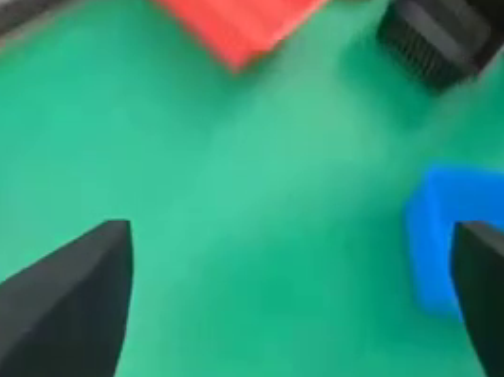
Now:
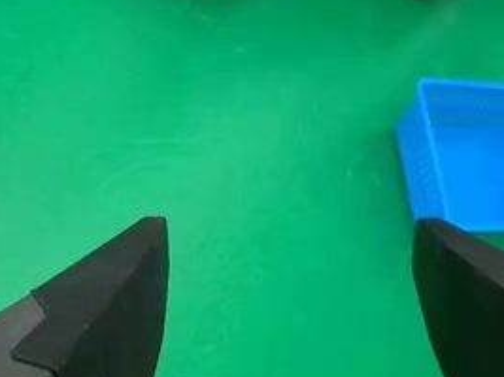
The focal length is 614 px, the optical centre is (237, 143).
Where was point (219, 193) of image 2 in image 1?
[243, 263]
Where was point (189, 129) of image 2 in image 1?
[217, 202]
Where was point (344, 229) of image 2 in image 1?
[357, 303]
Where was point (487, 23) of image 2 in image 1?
[489, 118]
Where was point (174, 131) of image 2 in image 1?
[203, 203]
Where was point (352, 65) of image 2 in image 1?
[365, 150]
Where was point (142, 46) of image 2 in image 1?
[177, 124]
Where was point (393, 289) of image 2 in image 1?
[402, 364]
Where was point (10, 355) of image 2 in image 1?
on the gripper
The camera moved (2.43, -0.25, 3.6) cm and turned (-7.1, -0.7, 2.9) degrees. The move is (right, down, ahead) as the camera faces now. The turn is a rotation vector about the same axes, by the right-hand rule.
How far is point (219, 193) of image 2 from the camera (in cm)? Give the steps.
Match in image 1: (243, 263)
Lens distortion: small
Without the rotation = (243, 263) rotated by (7.1, 0.7, -2.9) degrees = (254, 185)
Shift in x = 254 - 219 = 35 px
Pixels from centre = 254 - 237 = 17 px
Depth = (focal length * move right - pixels from centre * move ahead) / shift = (614 * 2.43 - 17 * 3.6) / 35 = (1492.02 - 61.2) / 35 = 1430.82 / 35 = 40.9 cm
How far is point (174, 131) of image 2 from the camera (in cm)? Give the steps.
Match in image 1: (203, 203)
Lens distortion: small
Without the rotation = (203, 203) rotated by (7.1, 0.7, -2.9) degrees = (212, 128)
Shift in x = 212 - 174 = 38 px
Pixels from centre = 212 - 237 = -25 px
Depth = (focal length * move right - pixels from centre * move ahead) / shift = (614 * 2.43 - (-25) * 3.6) / 38 = (1492.02 - (-90)) / 38 = 1582.02 / 38 = 41.6 cm
